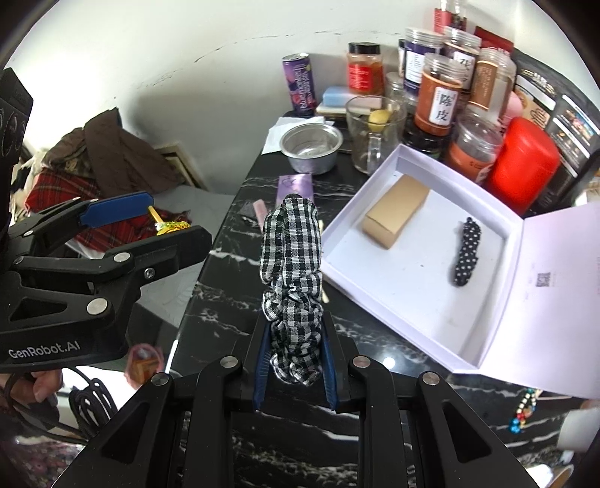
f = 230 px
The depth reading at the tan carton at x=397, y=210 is 257 mm.
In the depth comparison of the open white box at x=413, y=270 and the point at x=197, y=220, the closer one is the open white box at x=413, y=270.
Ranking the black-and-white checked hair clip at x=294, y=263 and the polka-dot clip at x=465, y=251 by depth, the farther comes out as the polka-dot clip.
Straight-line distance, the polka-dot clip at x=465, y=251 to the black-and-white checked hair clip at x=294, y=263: 259 mm.
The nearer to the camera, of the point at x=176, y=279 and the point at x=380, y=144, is the point at x=380, y=144.
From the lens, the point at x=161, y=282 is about 658 mm away.
